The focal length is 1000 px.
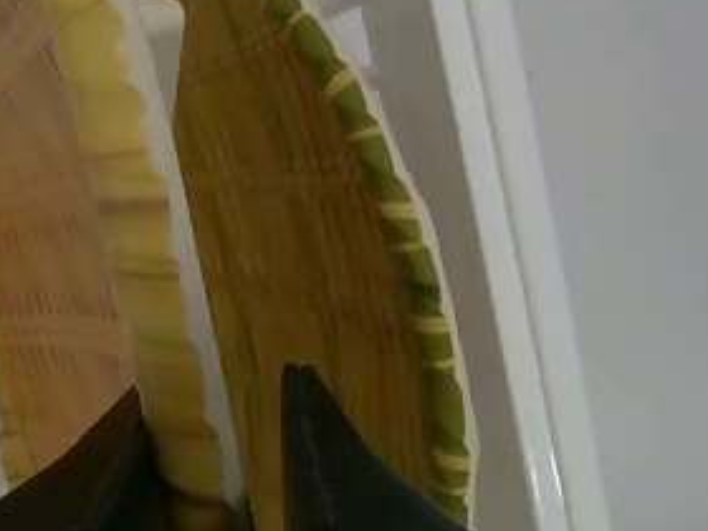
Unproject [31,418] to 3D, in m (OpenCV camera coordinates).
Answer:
(-0.087, 0.041, 0.263)

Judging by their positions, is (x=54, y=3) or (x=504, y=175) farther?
(x=504, y=175)

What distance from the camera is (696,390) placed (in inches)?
15.48

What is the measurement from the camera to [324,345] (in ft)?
0.661

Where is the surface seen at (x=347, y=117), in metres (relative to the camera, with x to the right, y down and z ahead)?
(-0.001, -0.025, 0.170)

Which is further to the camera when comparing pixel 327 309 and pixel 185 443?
pixel 327 309

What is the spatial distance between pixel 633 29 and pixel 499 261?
201mm

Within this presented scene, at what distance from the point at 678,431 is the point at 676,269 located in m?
0.062

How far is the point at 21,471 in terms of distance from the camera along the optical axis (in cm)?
28.5

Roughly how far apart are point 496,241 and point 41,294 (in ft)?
0.345

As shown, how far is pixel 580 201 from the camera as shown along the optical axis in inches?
14.59

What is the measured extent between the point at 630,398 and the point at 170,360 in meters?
0.307

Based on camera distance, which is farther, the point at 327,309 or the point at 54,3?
the point at 327,309

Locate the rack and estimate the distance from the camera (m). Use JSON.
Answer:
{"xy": [640, 102], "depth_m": 0.375}

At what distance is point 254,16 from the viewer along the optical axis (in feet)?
0.617

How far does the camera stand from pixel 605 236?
14.75 inches

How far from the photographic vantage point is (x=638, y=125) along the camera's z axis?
375mm

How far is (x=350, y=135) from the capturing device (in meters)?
0.170
